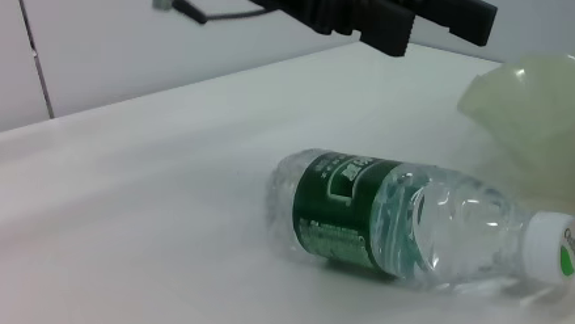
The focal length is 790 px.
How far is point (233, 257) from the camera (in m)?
0.473
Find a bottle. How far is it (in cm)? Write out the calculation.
Pixel: (425, 224)
Opposite edges: (410, 281), (436, 169)
Size in pixels = sqrt((436 - 410)^2 + (281 - 169)^2) = 115 px
Actual size: about 5.8 cm
Depth = focal length * actual size / size in pixels = 790 * 5.8 / 115 = 39.8 cm
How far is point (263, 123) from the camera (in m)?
0.724
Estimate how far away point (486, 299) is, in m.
0.395
